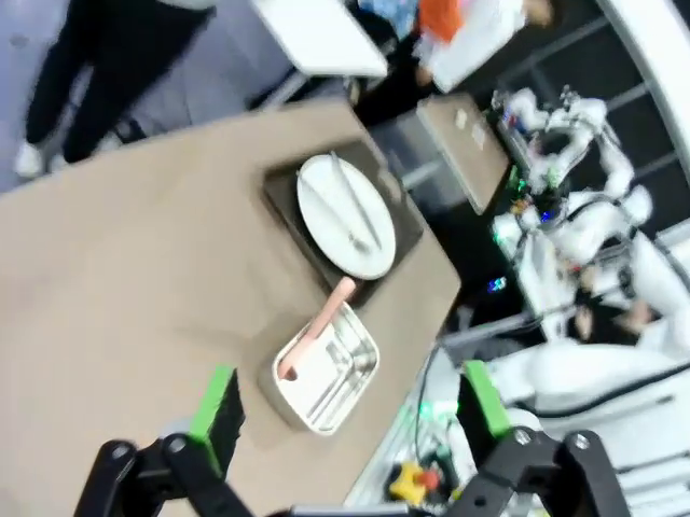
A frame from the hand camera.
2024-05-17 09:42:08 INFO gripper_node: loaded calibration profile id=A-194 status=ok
Q: How far does the camera sit from the point at (560, 363) in millimeters?
A: 737 millimeters.
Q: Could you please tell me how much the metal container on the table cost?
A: Sorry, the photo can't show its price.
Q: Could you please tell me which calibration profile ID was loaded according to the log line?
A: The calibration profile ID that was loaded is A-194.
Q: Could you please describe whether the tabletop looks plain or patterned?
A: The tabletop looks plain, with an even tan colour and no obvious pattern.
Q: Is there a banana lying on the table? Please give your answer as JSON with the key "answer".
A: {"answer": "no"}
Q: How far is the plate @ (345, 217) to the point at (496, 145) in millimeters?
A: 2366 millimeters.
